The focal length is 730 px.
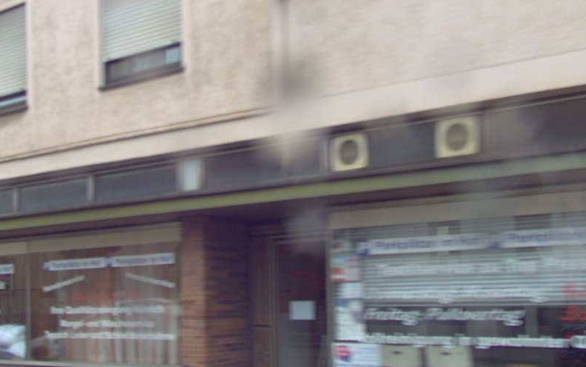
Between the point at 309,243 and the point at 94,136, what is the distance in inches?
132

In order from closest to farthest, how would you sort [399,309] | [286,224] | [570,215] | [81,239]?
1. [570,215]
2. [399,309]
3. [286,224]
4. [81,239]

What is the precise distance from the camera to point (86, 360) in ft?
30.5

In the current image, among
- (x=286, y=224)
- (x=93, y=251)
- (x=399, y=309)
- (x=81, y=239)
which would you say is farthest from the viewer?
(x=93, y=251)

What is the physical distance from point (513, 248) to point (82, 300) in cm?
623

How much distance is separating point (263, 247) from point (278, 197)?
1.99m

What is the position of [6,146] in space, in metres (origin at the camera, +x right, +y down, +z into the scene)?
(-4.05, -0.52, 10.14)

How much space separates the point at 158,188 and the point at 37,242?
7.99 ft

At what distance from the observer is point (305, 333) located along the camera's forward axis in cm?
989

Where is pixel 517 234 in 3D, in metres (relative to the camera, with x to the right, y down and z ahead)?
(2.01, 0.47, 6.85)

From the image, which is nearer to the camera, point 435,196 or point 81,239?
point 435,196

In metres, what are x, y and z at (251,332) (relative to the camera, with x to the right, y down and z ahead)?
(-0.51, 1.77, 8.92)

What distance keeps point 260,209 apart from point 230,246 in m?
0.61

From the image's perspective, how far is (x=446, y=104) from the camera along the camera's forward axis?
7.03m

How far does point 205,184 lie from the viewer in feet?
25.3

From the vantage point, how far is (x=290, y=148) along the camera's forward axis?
8993 mm

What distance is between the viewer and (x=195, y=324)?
824 centimetres

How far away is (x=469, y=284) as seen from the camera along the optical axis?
706 cm

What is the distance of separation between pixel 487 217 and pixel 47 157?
559cm

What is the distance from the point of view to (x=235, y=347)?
339 inches

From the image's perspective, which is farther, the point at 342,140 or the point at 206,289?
the point at 206,289

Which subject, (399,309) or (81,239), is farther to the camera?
(81,239)

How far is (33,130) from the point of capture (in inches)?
390
